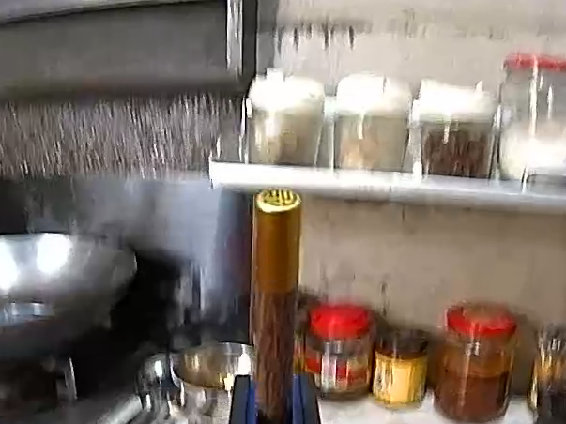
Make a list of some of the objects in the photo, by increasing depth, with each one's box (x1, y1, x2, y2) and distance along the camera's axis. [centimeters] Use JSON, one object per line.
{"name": "white-lidded jar", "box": [411, 81, 497, 178], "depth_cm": 56.2}
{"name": "white-lidded jar", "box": [333, 74, 413, 172], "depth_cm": 57.8}
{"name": "white-lidded jar", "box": [244, 69, 325, 166], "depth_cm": 60.5}
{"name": "red-lidded glass jar", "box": [435, 302, 517, 423], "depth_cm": 62.3}
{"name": "metal bowl", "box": [173, 342, 252, 418], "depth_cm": 67.0}
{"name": "red-lidded glass jar", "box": [305, 303, 375, 401], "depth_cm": 68.5}

